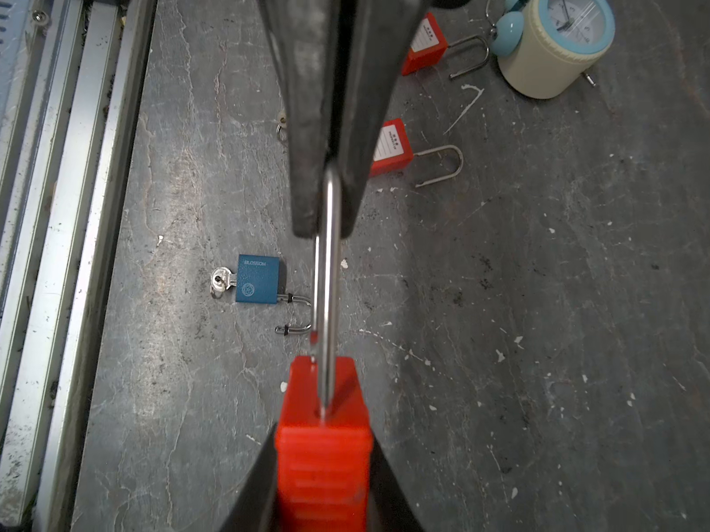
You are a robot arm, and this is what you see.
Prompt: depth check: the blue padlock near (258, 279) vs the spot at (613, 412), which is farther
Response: The spot at (613, 412).

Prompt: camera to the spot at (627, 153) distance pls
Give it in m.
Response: ~0.366 m.

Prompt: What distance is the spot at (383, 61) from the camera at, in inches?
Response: ~2.3 in.

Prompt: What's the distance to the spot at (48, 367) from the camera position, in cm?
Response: ~20.8 cm.

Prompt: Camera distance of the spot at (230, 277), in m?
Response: ~0.243 m.

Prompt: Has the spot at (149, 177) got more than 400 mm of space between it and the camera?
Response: No.

